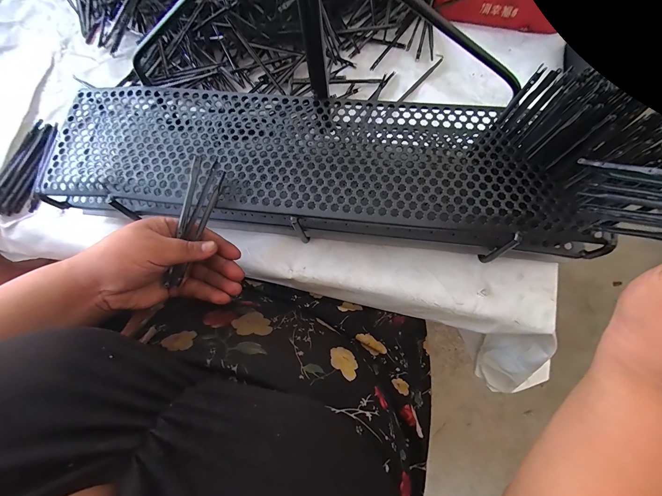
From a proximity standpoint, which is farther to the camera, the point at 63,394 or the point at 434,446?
the point at 434,446

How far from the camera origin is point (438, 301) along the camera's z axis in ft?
1.055

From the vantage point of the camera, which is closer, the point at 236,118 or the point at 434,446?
the point at 236,118

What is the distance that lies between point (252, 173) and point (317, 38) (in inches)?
5.39

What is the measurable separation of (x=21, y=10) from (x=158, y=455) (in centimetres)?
72.0

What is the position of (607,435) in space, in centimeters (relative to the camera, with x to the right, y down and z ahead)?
(16.8, 11.4, 17.0)

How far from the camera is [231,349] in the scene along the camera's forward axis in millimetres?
263

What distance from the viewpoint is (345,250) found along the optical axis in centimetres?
34.8

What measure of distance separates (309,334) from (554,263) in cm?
29.6

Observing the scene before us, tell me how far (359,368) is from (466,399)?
2.011 ft

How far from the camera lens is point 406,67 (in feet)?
1.348

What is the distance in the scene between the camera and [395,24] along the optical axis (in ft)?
1.349

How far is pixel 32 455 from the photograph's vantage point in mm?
131

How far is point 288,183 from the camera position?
0.286 meters

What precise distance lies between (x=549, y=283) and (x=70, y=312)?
1.584 feet

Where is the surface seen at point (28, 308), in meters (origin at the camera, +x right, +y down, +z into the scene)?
(-0.253, 0.051, 0.234)

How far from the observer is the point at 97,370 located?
0.171m

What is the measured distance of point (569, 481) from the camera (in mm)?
182

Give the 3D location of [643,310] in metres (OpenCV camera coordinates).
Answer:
(0.178, 0.035, 0.159)

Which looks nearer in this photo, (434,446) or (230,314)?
(230,314)

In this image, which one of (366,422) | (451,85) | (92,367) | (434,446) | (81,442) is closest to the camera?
(81,442)

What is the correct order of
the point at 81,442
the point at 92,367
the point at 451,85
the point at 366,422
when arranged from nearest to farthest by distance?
the point at 81,442 < the point at 92,367 < the point at 366,422 < the point at 451,85

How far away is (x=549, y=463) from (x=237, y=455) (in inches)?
8.35
